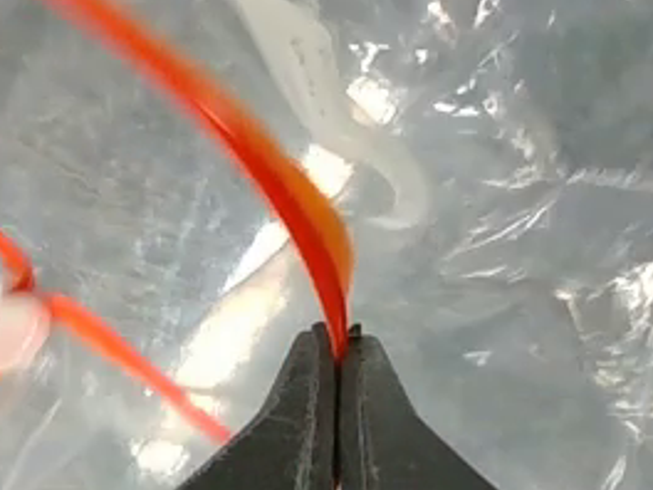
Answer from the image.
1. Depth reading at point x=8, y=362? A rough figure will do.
38 centimeters
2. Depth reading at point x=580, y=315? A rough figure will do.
32 centimeters
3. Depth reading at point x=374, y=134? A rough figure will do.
34 centimeters
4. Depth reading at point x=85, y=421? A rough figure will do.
37 centimeters
